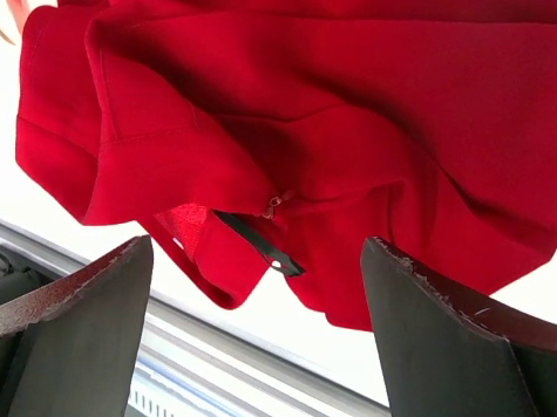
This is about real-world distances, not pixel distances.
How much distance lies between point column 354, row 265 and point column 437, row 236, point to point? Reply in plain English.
The distance of point column 354, row 265 from point column 437, row 236 is about 2.1 inches.
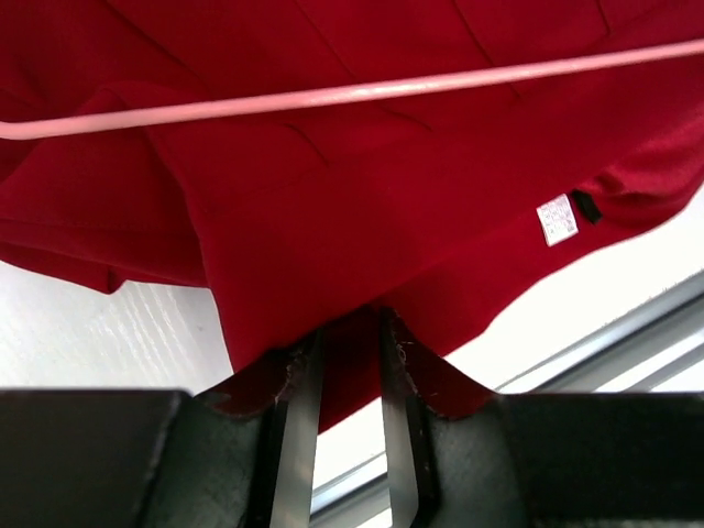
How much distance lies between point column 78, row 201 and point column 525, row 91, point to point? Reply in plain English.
The distance of point column 78, row 201 from point column 525, row 91 is about 6.5 inches.
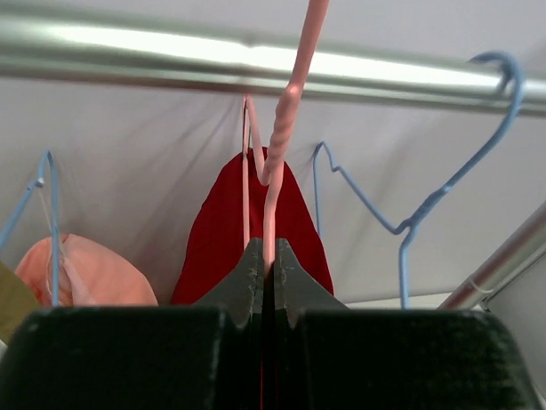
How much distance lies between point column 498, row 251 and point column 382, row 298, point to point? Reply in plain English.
The distance of point column 498, row 251 from point column 382, row 298 is about 19.2 inches.
